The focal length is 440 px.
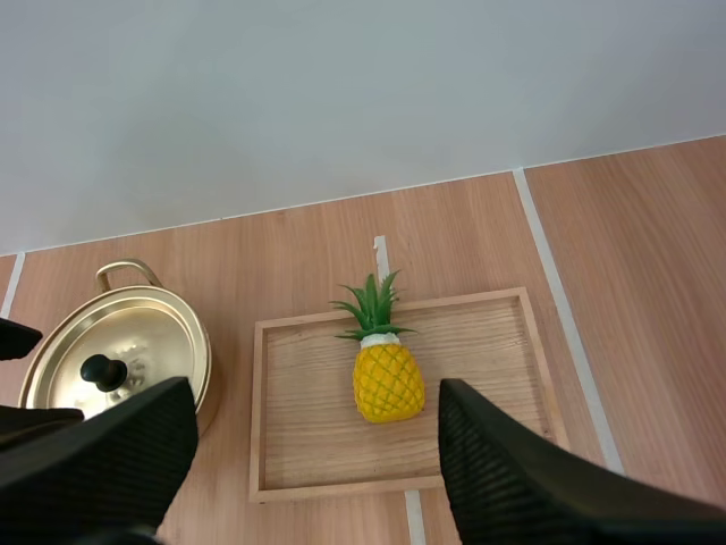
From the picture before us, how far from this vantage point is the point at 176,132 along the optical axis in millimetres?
391

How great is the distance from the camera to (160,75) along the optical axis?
0.335 m

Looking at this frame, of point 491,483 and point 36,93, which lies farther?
point 36,93

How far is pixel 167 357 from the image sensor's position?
37.6 centimetres

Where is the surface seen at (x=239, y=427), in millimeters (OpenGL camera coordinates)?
(-118, -141, -411)

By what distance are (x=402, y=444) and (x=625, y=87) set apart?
1.227 ft

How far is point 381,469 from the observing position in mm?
368

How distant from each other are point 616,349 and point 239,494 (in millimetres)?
357

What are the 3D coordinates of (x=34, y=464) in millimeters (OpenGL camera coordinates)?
(-49, -28, -65)

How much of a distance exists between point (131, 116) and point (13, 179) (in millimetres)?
164

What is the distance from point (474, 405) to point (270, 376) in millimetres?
353

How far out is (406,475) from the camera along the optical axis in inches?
14.30

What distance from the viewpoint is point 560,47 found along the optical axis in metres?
0.346

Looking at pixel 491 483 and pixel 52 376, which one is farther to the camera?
pixel 52 376

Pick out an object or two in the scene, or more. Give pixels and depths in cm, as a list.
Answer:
- black knob (103, 371): 34.8 cm
- yellow pineapple (386, 369): 34.7 cm
- wooden tray (285, 453): 38.6 cm
- golden pot (120, 354): 37.9 cm

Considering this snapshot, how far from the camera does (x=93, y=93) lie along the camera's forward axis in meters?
0.345

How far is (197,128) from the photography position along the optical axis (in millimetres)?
389

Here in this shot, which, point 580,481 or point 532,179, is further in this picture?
point 532,179
